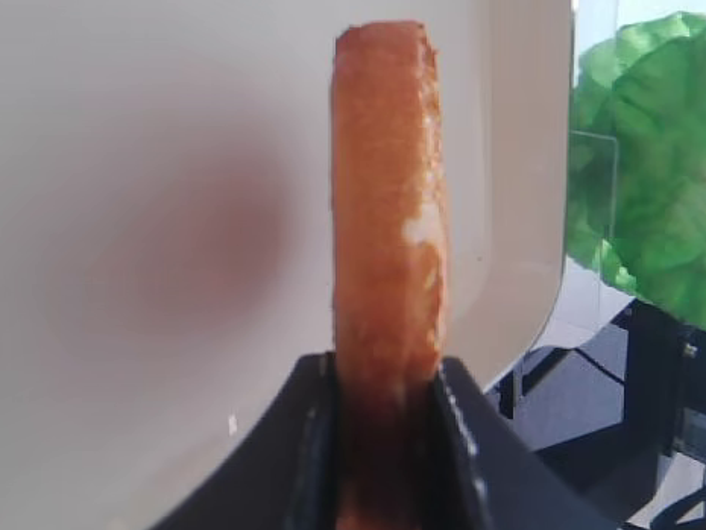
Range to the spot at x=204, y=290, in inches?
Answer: 7.1 inches
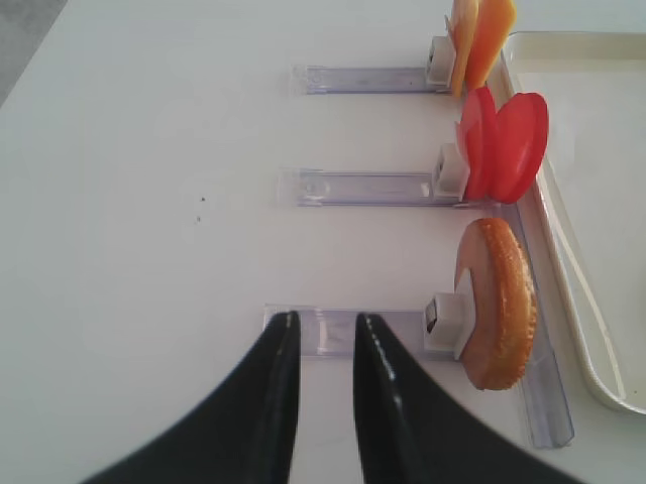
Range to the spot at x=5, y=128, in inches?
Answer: 18.0 inches
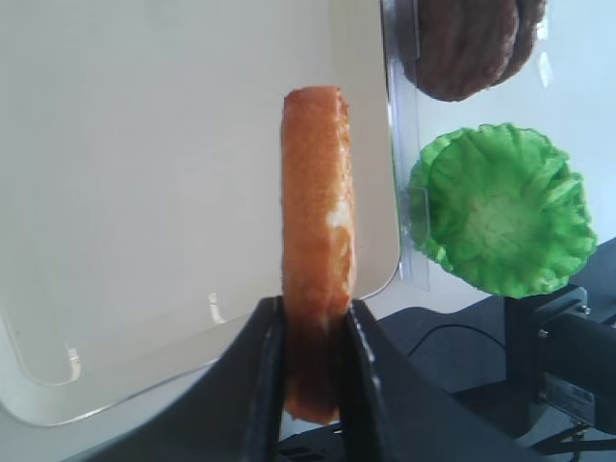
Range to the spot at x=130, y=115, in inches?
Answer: 10.1 inches
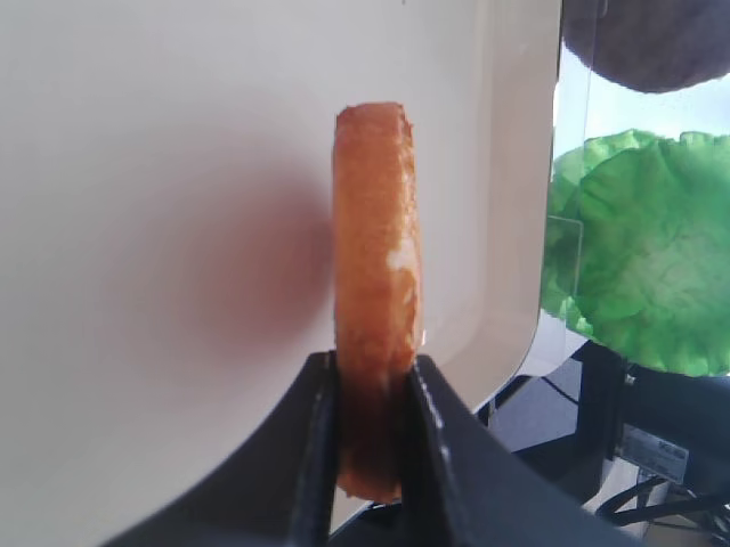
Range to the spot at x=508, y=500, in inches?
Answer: 2.6 inches
